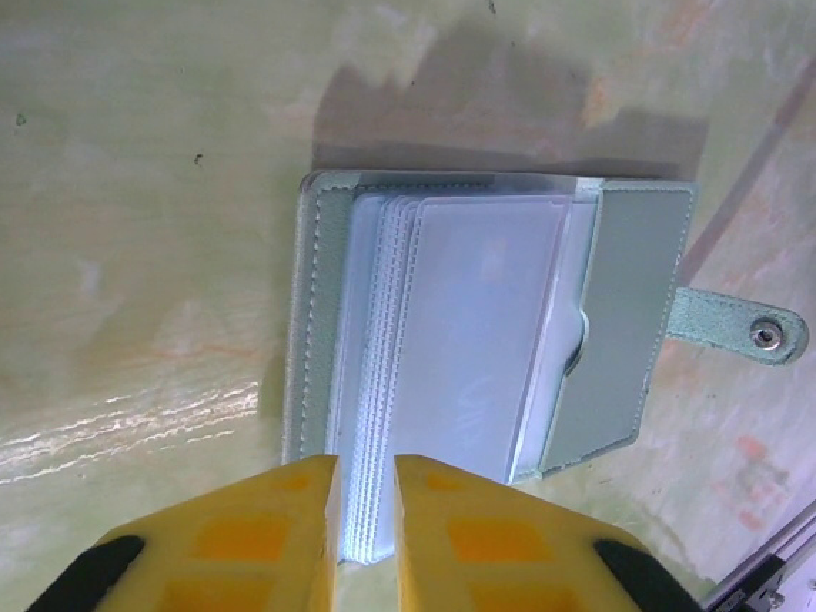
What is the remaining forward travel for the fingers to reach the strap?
3.8 in
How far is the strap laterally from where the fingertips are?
right: 5.7 in
